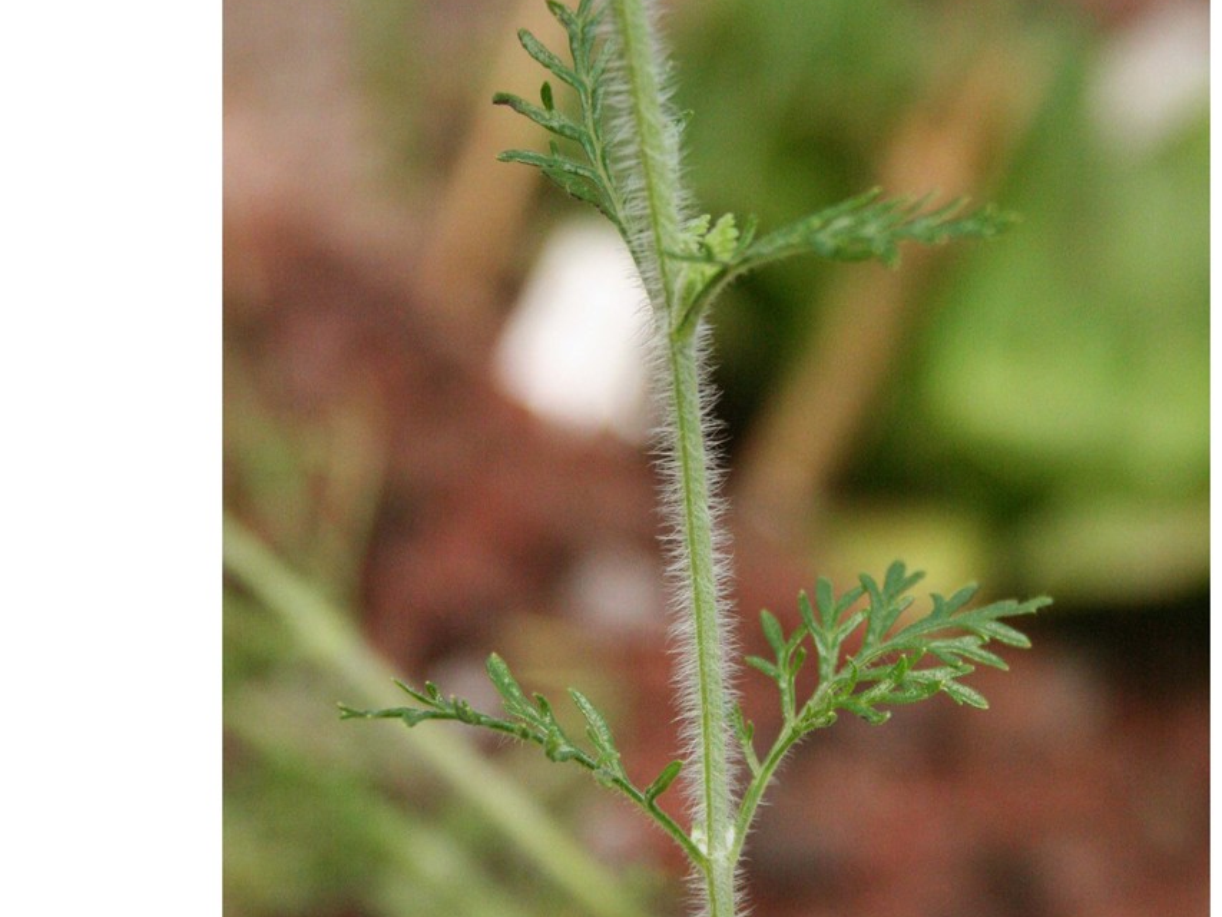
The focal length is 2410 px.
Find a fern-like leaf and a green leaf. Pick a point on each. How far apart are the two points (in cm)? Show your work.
Fern-like leaf: at (542, 735), depth ≈ 22.3 cm
Green leaf: at (590, 106), depth ≈ 22.2 cm
Offset in the image plane ≈ 5.8 cm
Depth offset = 22.3 - 22.2 = 0.1 cm
Total distance = √(offset in the image plane² + depth offset²) = √(5.8² + 0.1²) = 5.8 cm
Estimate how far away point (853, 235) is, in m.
0.197
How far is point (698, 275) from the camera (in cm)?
20.6
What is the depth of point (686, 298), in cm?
20.6
